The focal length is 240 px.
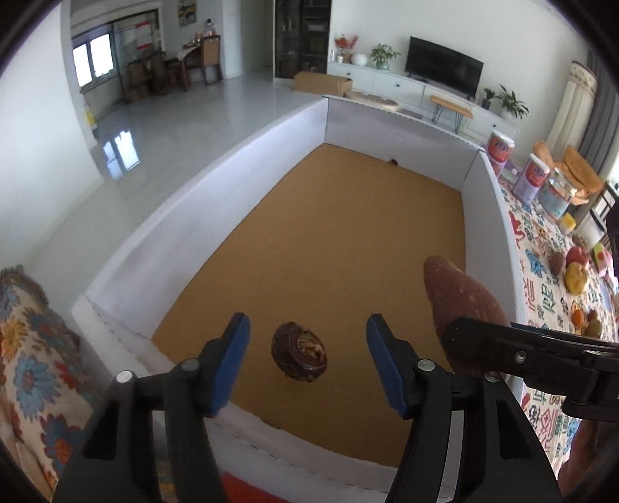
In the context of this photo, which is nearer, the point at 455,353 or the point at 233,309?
the point at 455,353

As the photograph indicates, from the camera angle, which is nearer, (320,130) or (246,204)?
(246,204)

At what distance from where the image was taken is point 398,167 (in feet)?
1.269

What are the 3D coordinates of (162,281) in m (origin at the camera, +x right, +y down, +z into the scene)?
(-0.134, 0.023, 0.194)

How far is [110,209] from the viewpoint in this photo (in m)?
1.165

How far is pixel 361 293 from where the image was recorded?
23.5cm

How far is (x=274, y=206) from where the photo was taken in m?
0.304

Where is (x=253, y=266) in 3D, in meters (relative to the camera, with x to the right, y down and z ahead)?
(-0.056, 0.011, 0.248)

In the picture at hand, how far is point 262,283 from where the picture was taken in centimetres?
23.6

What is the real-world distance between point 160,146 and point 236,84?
1.908 meters

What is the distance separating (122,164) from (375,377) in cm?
227.5

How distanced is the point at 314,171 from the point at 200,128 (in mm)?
1991

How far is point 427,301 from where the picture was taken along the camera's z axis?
23.0 centimetres

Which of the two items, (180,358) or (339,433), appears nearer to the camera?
(339,433)

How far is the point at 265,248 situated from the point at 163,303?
12.6 cm

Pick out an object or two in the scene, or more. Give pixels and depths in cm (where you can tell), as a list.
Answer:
- sweet potato [460, 305]
- big white-walled box [201, 216]: 22.0 cm
- dark round fruit [300, 356]
- flowered cloth [31, 348]

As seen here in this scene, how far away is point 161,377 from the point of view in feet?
0.216

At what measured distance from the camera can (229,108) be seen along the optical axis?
80.57 inches
